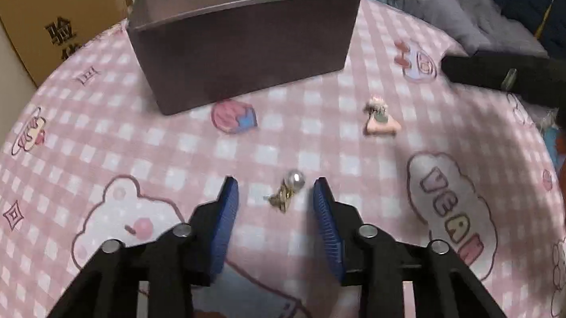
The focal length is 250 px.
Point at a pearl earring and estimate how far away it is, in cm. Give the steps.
Position in the image: (288, 191)
Opposite edges: (273, 206), (303, 173)
Apparent span = sqrt((303 - 273)^2 + (206 - 173)^2) = 45 px
Actual span ≈ 2.4 cm
Depth = focal length * actual span / apparent span = 250 * 2.4 / 45 = 13.3 cm
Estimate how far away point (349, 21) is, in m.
0.15
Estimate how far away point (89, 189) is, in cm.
11.6
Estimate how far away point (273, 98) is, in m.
0.17
